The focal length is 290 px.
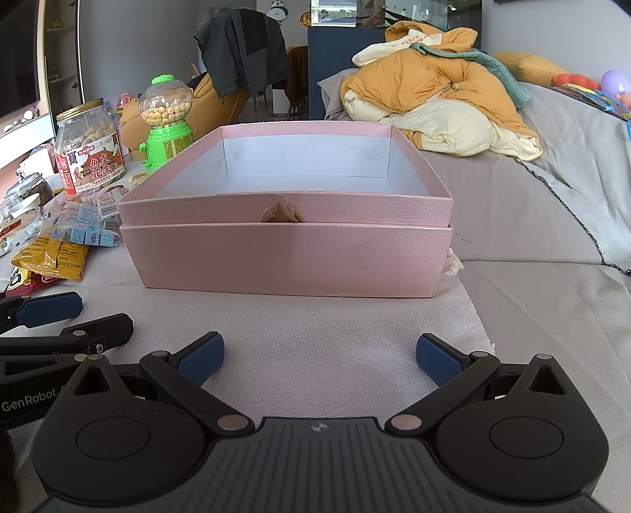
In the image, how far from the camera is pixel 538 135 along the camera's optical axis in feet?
2.239

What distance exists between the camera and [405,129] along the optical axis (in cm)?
75.1

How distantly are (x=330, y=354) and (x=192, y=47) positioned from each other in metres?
5.224

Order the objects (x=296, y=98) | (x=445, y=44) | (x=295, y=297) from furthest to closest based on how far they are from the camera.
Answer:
(x=296, y=98) → (x=445, y=44) → (x=295, y=297)

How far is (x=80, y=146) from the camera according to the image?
29.7 cm

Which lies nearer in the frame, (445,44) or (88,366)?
(88,366)

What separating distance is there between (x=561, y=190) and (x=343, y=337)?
76.7 cm

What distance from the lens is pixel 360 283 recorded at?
16.9 centimetres

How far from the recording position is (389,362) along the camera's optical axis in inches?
5.60

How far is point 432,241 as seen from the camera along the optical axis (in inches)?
5.83

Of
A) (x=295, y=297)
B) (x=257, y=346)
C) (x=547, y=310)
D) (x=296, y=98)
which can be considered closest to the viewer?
(x=257, y=346)

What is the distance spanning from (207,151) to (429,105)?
2.308ft

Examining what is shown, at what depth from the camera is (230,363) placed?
0.464ft

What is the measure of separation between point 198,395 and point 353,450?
40mm

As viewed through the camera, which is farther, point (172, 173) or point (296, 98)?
point (296, 98)

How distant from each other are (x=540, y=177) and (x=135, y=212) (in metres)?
0.833

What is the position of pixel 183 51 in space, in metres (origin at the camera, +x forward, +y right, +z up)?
(3.199, -2.054, 3.228)

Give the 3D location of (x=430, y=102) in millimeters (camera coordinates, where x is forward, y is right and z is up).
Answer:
(705, 319, 467)

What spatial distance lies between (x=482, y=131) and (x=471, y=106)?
8.0 centimetres

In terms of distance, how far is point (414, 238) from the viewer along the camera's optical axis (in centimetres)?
14.8

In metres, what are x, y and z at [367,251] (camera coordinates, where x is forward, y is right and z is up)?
(0.155, 0.025, 0.007)

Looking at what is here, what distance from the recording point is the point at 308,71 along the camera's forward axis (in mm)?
1292

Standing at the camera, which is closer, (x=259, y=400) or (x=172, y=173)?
(x=259, y=400)
